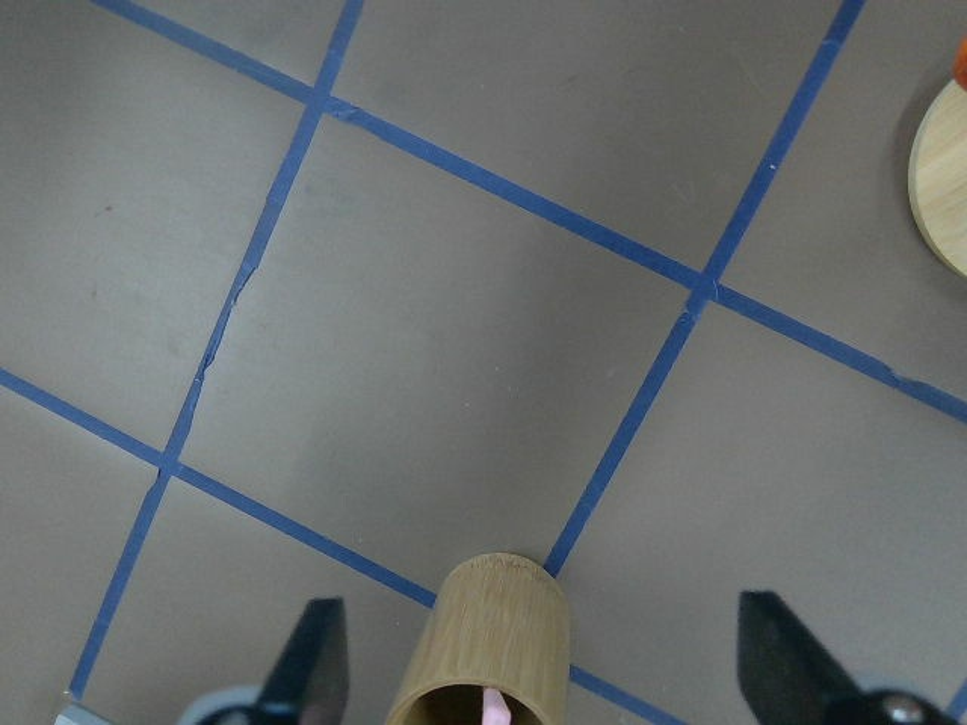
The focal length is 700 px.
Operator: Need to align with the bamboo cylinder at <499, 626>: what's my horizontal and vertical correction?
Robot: Left by 0.6cm, then down by 8.8cm.
